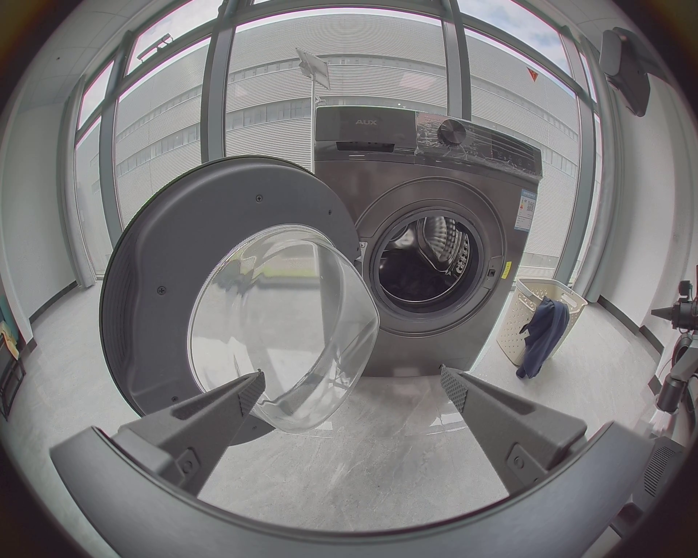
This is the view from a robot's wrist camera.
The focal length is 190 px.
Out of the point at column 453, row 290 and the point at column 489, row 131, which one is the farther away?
the point at column 453, row 290
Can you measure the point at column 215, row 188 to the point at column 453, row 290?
25.3in
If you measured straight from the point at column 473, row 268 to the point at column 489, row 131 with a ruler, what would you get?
14.6in
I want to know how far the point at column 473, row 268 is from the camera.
19.3in
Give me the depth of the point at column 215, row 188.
5.5in
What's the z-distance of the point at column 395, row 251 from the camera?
25.3in
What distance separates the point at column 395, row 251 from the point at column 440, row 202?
10.2in
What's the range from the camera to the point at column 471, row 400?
2.6in
